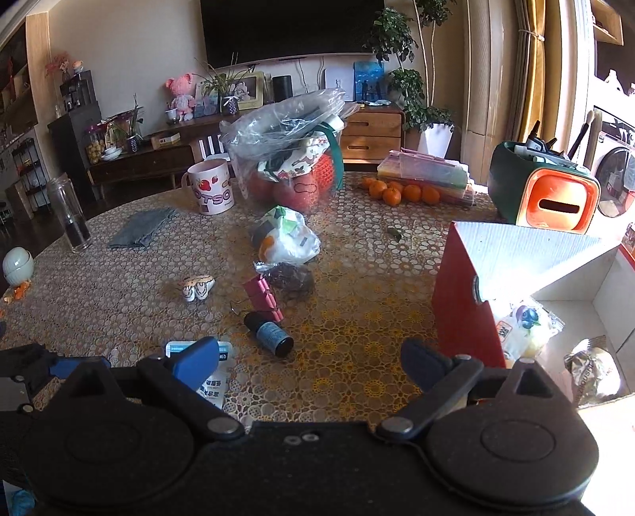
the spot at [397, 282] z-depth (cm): 38
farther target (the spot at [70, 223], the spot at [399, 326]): spot at [70, 223]
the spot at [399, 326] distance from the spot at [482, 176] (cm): 163
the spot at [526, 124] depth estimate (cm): 109
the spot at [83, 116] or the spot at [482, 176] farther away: spot at [83, 116]
